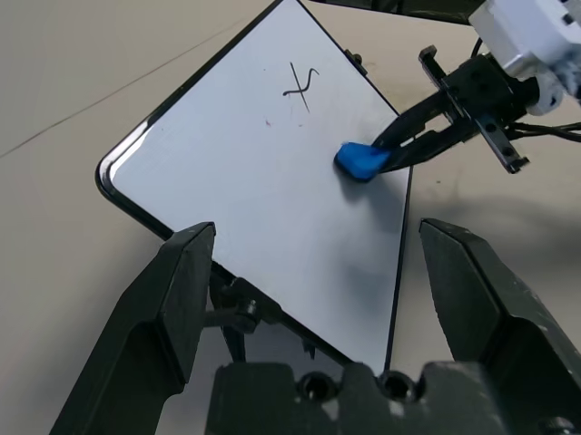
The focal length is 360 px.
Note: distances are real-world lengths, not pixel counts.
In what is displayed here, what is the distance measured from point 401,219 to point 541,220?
0.130 metres

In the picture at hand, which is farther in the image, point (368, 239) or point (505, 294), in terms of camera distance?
point (368, 239)

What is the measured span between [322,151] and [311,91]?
0.059 m

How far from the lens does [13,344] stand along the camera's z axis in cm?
22.4

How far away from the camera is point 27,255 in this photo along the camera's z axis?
0.268m

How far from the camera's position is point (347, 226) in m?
0.253

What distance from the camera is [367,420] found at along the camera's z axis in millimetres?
51

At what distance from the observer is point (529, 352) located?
0.070 meters

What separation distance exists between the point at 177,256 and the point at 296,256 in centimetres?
12.0

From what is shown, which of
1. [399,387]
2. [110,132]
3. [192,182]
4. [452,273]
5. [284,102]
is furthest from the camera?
[110,132]

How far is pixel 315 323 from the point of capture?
20.0 centimetres

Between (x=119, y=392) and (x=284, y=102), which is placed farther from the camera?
(x=284, y=102)

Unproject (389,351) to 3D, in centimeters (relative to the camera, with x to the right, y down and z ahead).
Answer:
(6.2, 8.4, 22.8)

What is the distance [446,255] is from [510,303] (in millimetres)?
27

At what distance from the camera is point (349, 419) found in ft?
0.169

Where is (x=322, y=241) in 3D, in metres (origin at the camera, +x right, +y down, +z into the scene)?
(0.019, 0.014, 0.230)

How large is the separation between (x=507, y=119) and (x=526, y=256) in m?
0.114

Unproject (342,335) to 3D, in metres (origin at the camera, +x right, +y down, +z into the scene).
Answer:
(0.029, 0.068, 0.210)

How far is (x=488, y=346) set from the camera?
7.7 cm

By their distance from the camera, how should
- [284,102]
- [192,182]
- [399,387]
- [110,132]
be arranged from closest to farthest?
[399,387] → [192,182] → [284,102] → [110,132]

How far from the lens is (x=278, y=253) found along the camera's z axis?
0.202m

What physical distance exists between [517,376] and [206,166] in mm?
161
